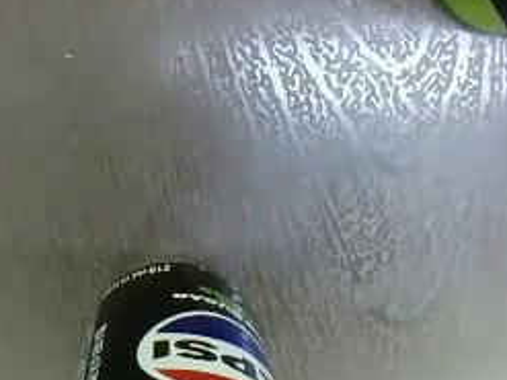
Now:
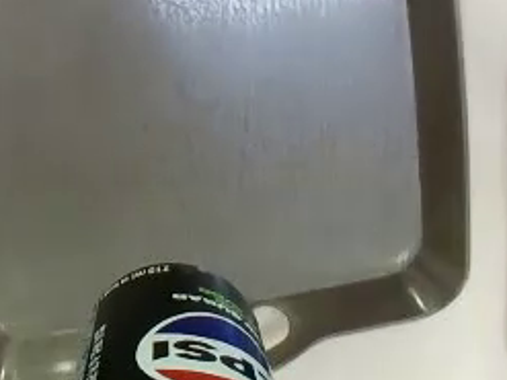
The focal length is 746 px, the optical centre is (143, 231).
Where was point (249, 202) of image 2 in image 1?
out of view
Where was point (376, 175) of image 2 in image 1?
out of view
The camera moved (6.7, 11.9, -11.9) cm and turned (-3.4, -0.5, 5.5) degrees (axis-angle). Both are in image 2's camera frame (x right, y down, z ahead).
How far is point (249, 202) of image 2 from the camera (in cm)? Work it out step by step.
In image 1: out of view, so can't triangulate
Depth by eye ~ 38.4 cm
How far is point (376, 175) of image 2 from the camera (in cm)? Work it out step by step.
In image 1: out of view, so can't triangulate
Depth by eye ~ 38.0 cm
